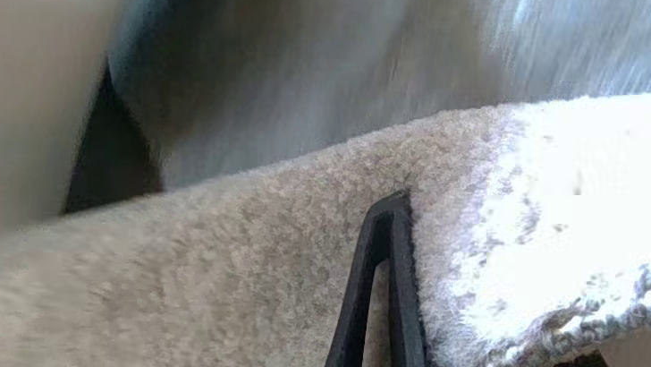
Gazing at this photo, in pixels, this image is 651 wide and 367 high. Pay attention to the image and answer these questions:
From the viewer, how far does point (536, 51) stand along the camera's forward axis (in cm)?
23.3

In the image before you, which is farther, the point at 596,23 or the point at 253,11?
the point at 253,11

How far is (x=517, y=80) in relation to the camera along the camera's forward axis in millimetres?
240

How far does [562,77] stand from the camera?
22.6 centimetres

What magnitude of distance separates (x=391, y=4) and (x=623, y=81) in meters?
0.121

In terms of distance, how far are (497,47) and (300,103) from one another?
12.7cm

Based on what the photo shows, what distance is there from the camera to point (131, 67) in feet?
1.524

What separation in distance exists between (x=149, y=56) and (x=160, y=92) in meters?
0.028

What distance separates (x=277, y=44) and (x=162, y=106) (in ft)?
0.429

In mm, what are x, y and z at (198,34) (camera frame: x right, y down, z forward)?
(-80, -96, 400)

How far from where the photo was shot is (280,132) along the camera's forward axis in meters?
0.352

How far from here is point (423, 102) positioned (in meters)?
0.277

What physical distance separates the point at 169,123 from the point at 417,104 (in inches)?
8.61

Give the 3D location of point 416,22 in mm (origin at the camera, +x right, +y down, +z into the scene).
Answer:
(44, -76, 276)

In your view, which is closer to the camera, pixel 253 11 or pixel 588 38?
pixel 588 38

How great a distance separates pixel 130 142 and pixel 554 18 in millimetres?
351

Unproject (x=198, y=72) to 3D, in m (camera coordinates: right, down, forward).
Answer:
(-0.081, -0.072, 0.403)

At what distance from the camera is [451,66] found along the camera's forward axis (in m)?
0.264

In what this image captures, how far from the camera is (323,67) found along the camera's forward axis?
12.69 inches

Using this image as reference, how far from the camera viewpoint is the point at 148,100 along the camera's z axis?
452mm
